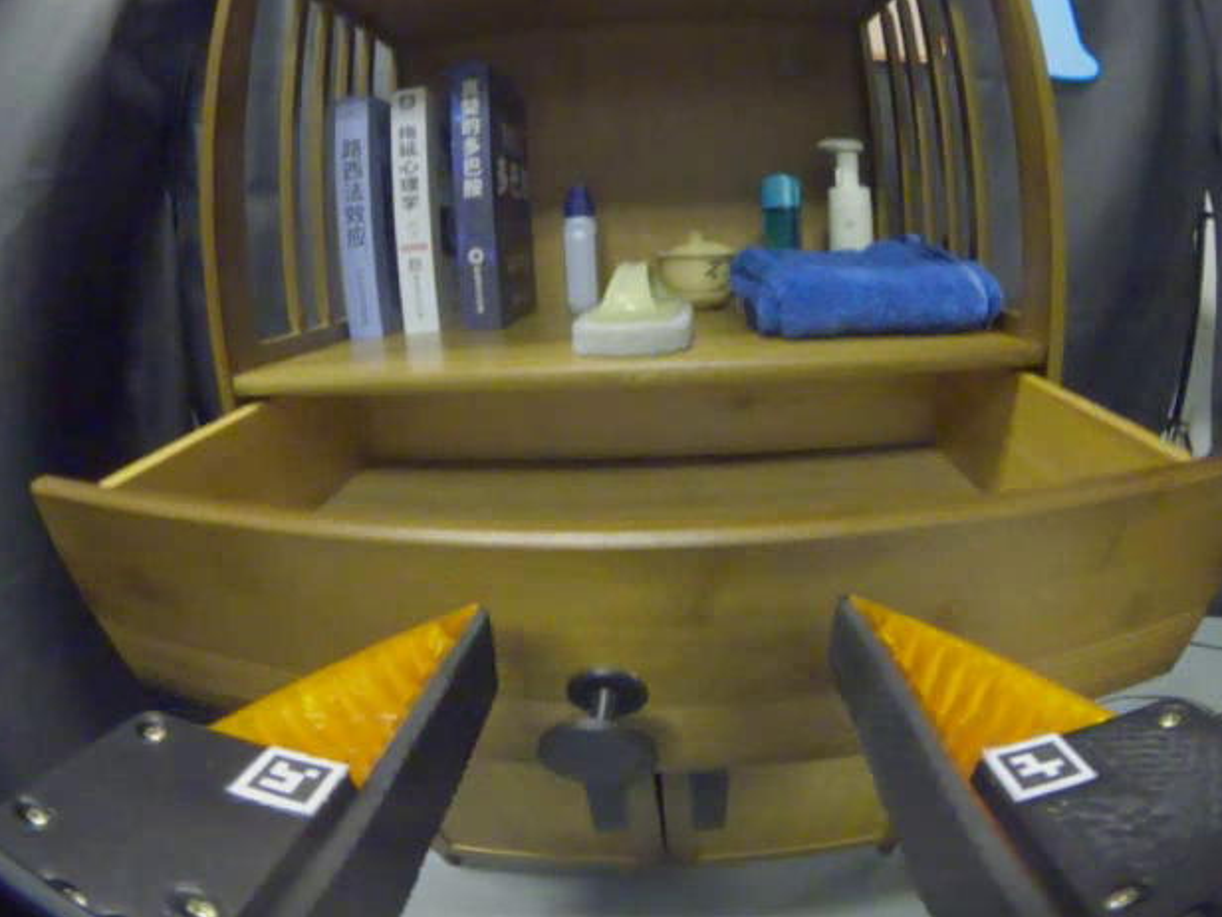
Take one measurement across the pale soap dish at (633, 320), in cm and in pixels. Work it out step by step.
True size ≈ 6.5 cm
Edges: (588, 310), (693, 310)
Size in pixels = 693 − 588 = 105 px
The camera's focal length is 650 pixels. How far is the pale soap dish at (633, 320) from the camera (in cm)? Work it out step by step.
Depth = focal length × true size ÷ size in pixels = 650 × 6.5 ÷ 105 = 40.2 cm
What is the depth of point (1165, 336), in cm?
85.0
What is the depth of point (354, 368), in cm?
38.6
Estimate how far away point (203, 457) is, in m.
0.287
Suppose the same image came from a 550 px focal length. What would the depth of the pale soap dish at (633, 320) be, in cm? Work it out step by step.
Depth = focal length × true size ÷ size in pixels = 550 × 6.5 ÷ 105 = 34.0 cm
